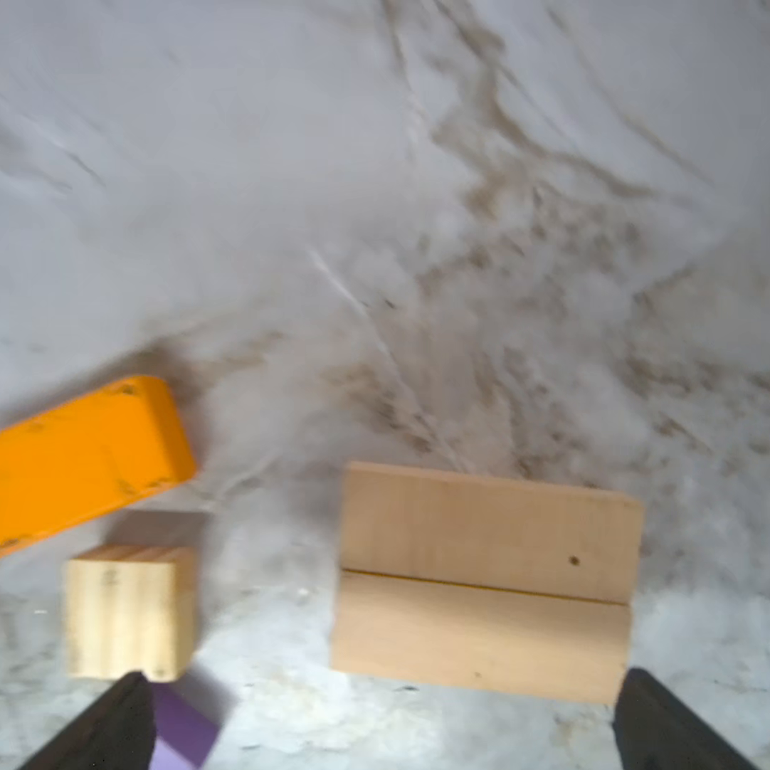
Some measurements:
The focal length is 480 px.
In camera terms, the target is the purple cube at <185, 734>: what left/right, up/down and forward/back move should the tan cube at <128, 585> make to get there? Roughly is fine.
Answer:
Right by 0.01 m, then down by 0.04 m, then forward by 0.01 m
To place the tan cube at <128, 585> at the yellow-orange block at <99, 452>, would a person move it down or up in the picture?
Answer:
Up
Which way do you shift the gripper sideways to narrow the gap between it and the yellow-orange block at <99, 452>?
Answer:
Left
